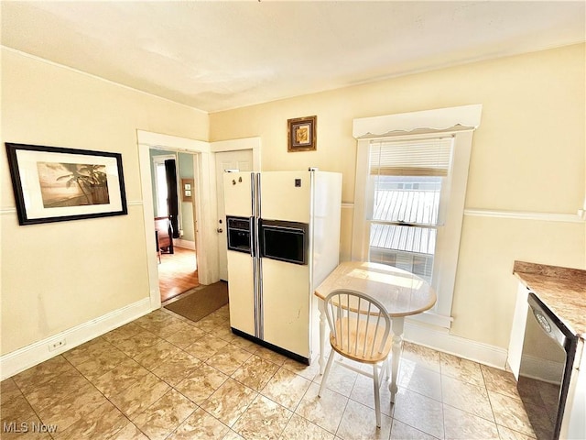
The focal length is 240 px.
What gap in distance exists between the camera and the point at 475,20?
57.5 inches

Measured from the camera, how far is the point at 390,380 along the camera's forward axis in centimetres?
189

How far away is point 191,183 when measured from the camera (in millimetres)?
5367

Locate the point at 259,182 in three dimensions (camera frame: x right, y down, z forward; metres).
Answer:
(-0.29, -0.32, 2.05)

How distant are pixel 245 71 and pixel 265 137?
0.90 metres

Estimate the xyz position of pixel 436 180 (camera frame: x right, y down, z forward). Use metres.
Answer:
(1.30, -0.36, 2.14)

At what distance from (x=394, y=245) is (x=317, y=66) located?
5.98ft

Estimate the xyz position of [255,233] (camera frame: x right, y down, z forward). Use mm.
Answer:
(-339, 121, 2154)

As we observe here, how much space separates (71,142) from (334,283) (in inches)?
106

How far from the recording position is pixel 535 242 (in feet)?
6.09

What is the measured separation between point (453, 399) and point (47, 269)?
11.6 feet

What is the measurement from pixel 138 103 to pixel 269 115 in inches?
57.3

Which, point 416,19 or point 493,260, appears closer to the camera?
point 416,19

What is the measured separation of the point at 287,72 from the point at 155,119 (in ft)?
5.57

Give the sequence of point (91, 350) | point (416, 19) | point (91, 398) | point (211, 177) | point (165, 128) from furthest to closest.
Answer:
point (211, 177), point (165, 128), point (91, 350), point (91, 398), point (416, 19)

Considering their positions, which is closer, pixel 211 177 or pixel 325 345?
pixel 325 345

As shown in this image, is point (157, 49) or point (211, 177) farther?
point (211, 177)

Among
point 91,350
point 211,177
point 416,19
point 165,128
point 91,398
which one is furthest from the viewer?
point 211,177

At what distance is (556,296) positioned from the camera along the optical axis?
1513 millimetres

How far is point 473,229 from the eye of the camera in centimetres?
205

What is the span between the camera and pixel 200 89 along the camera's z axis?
257 cm

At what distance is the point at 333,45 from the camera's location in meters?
1.74

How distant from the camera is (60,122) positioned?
2094mm
